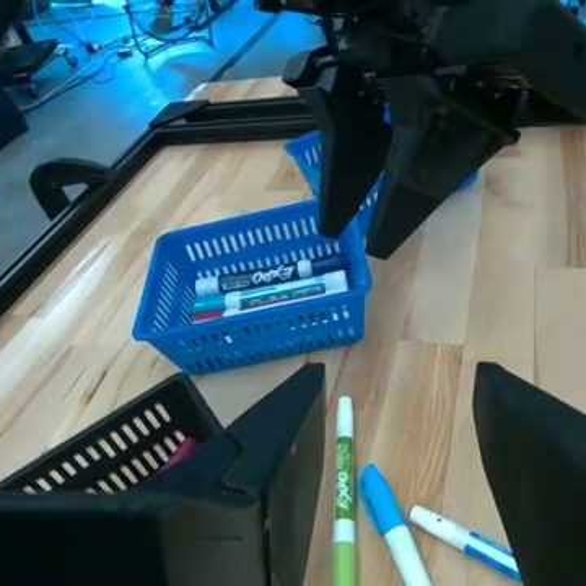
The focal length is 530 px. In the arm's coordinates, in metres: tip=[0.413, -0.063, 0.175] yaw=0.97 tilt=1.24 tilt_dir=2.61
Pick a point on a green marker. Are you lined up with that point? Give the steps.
Green marker: pixel (345, 562)
Where the gripper would land if lowered straight down: below the picture
Error right in the picture ≈ -0.050 m
Error up in the picture ≈ 0.041 m
Picture right, in the arm's axes = (cos(yaw), sin(yaw)) = (cos(0.97), sin(0.97)) = (0.565, 0.825)
Picture up, in the arm's axes = (-sin(yaw), cos(yaw)) = (-0.825, 0.565)
Move = error right × picture right + error up × picture up = -0.050 × (0.565, 0.825) + 0.041 × (-0.825, 0.565) = (-0.062, -0.018) m
Goal = tip + move = (0.413, -0.063) + (-0.062, -0.018) = (0.351, -0.081) m
Length of the move = √((-0.062)² + (-0.018)²) = 0.065 m
Lined up (within 0.02 m)? 0.065 ≥ 0.02, so no
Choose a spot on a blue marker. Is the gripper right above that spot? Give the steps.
Blue marker: pixel (466, 539)
Where the gripper would land if lowered straight down: below the picture
Error right in the picture ≈ 0.007 m
Error up in the picture ≈ 0.048 m
Picture right, in the arm's axes = (cos(yaw), sin(yaw)) = (cos(0.97), sin(0.97)) = (0.565, 0.825)
Picture up, in the arm's axes = (-sin(yaw), cos(yaw)) = (-0.825, 0.565)
Move = error right × picture right + error up × picture up = 0.007 × (0.565, 0.825) + 0.048 × (-0.825, 0.565) = (-0.036, 0.033) m
Goal = tip + move = (0.413, -0.063) + (-0.036, 0.033) = (0.377, -0.030) m
Length of the move = √((-0.036)² + 0.033²) = 0.049 m
Lined up (within 0.02 m)? 0.049 ≥ 0.02, so no
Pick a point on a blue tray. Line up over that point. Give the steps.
Blue tray: pixel (256, 241)
Where the gripper would land if lowered straight down: below the picture
Error right in the picture ≈ -0.115 m
Error up in the picture ≈ 0.273 m
Picture right, in the arm's axes = (cos(yaw), sin(yaw)) = (cos(0.97), sin(0.97)) = (0.565, 0.825)
Picture up, in the arm's axes = (-sin(yaw), cos(yaw)) = (-0.825, 0.565)
Move = error right × picture right + error up × picture up = -0.115 × (0.565, 0.825) + 0.273 × (-0.825, 0.565) = (-0.290, 0.059) m
Goal = tip + move = (0.413, -0.063) + (-0.290, 0.059) = (0.123, -0.004) m
Length of the move = √((-0.290)² + 0.059²) = 0.296 m
Lined up already (within 0.02 m)? 0.296 ≥ 0.02, so no
